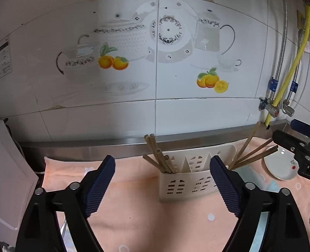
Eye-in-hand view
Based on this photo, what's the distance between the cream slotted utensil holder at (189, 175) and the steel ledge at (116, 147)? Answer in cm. 20.5 centimeters
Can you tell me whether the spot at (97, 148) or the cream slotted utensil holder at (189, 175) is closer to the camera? The cream slotted utensil holder at (189, 175)
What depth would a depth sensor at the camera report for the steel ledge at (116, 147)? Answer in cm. 36.2 centimeters
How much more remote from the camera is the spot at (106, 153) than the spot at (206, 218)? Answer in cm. 8.3 centimeters
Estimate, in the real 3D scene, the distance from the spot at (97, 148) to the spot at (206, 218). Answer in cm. 34.6 centimeters
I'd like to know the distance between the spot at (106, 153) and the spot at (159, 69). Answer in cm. 26.1 centimeters
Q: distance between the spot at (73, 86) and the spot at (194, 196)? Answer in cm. 40.7 centimeters
